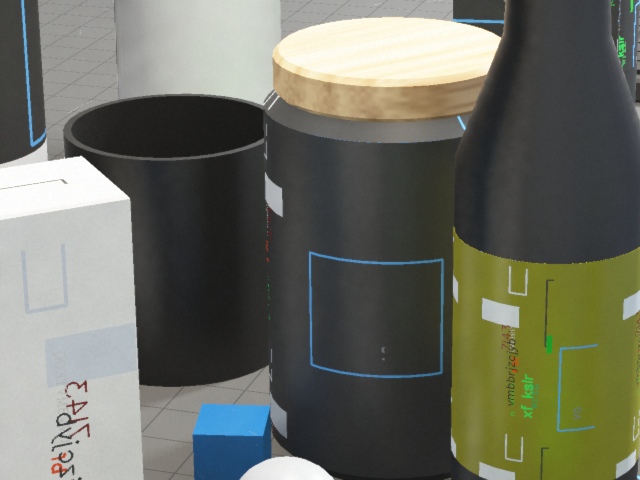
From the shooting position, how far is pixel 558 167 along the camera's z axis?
0.60 metres

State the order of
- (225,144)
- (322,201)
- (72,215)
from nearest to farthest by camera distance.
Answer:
(72,215)
(322,201)
(225,144)

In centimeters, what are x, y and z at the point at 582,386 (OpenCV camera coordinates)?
(7.9, 4.4, 61.9)

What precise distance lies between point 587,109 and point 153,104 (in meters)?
0.29

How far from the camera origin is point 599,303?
24.07 inches

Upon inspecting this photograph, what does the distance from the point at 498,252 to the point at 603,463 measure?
7.7cm

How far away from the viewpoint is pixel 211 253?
78.3 centimetres

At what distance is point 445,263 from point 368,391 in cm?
5.3

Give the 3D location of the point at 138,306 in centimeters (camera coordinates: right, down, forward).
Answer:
(-7.0, 2.6, 78.9)

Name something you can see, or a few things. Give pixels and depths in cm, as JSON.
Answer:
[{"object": "block", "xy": [230, 440], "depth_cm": 70.5}]

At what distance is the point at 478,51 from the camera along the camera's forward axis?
697mm

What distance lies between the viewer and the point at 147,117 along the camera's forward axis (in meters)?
0.84

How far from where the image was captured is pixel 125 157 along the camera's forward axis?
2.525 ft

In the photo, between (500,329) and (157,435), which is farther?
(157,435)

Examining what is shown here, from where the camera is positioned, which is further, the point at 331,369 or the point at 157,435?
the point at 157,435

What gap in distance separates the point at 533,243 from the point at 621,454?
80 millimetres

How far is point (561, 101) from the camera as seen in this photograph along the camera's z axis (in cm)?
59.6

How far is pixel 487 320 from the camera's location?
2.034 ft
